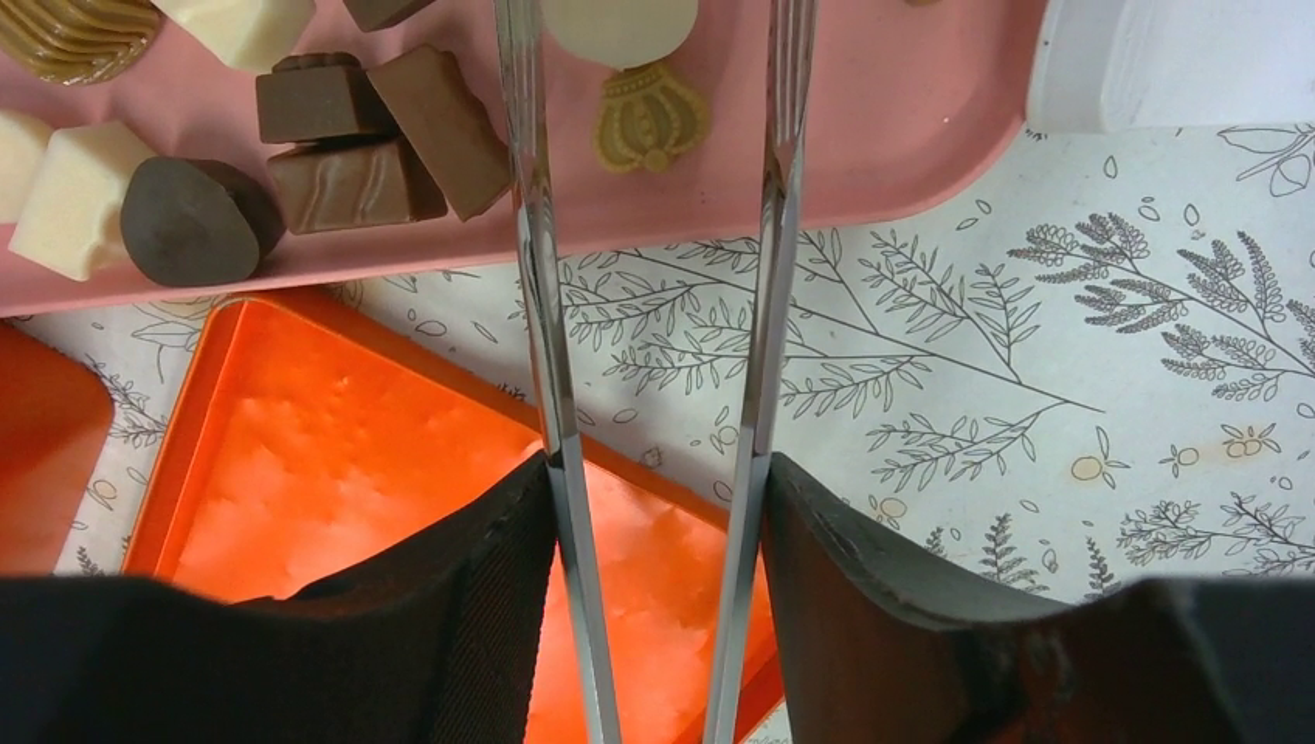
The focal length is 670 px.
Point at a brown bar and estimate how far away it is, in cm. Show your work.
Position in the image: (441, 115)
Endpoints: (416, 148), (484, 107)
Size in pixels = √((484 − 416)² + (148 − 107)²) = 79 px
Actual size ≈ 1.8 cm
Depth = focal length × actual size / size in pixels = 670 × 1.8 / 79 = 15.3 cm
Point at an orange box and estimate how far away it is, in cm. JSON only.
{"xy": [340, 437], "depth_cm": 20.2}
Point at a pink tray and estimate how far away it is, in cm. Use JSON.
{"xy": [920, 68], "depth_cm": 15.1}
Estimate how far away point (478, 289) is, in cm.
18.2
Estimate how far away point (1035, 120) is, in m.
0.136
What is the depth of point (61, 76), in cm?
14.4
